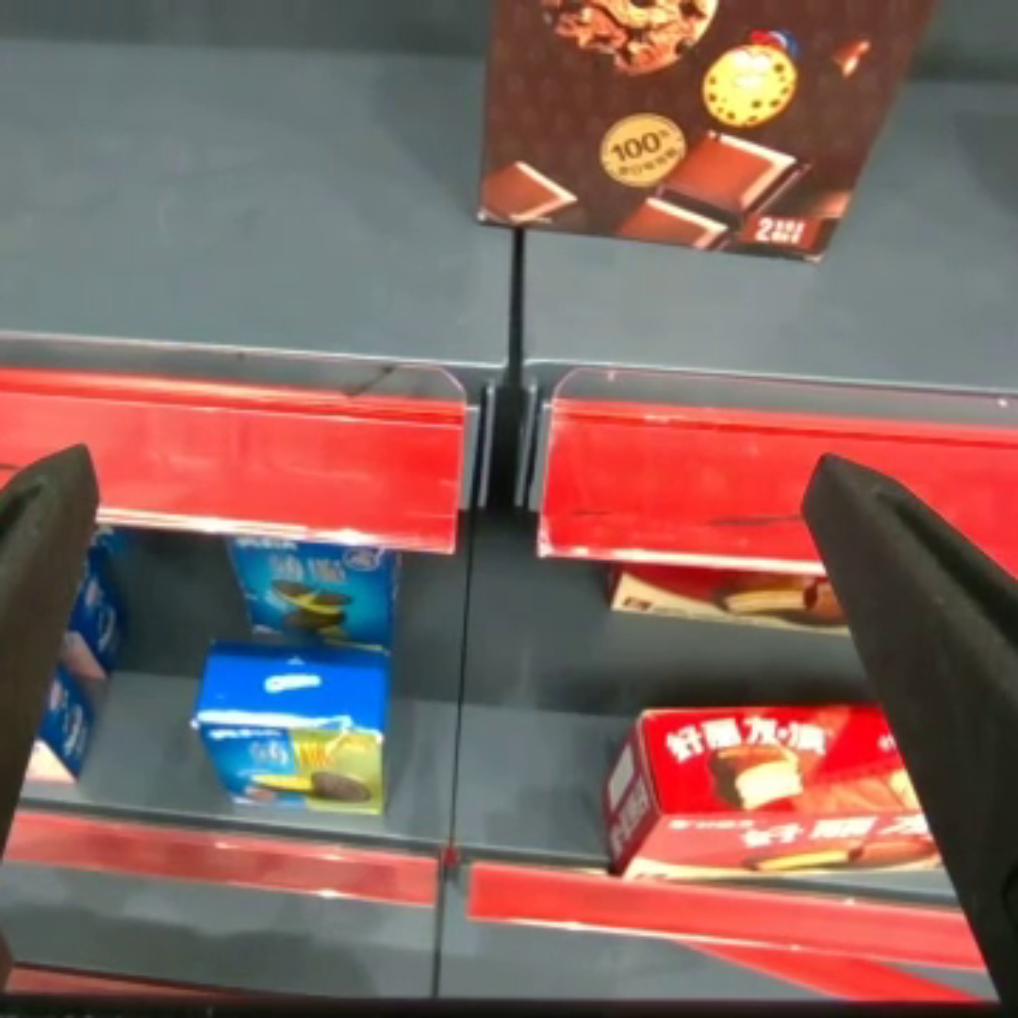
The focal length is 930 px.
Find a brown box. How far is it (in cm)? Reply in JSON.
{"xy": [694, 114], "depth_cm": 21.5}
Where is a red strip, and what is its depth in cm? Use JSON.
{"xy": [1, 439], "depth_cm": 23.9}
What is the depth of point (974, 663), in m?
0.09
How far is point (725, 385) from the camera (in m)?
0.22
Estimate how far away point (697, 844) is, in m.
0.49
